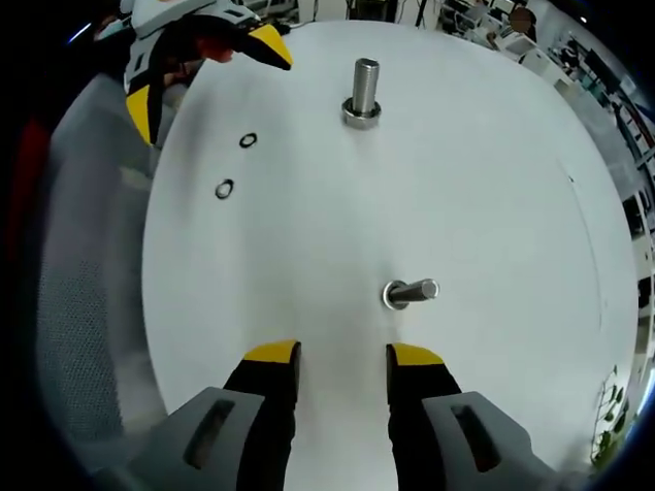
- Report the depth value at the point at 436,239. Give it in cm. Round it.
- 15 cm, roughly.
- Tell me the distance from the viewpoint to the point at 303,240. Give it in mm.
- It's about 153 mm away.
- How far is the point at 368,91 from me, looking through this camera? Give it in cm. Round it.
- 14 cm.
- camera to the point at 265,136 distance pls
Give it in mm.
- Maybe 182 mm.
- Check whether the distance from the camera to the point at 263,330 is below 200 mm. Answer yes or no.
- Yes.
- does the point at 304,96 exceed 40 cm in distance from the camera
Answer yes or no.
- No.
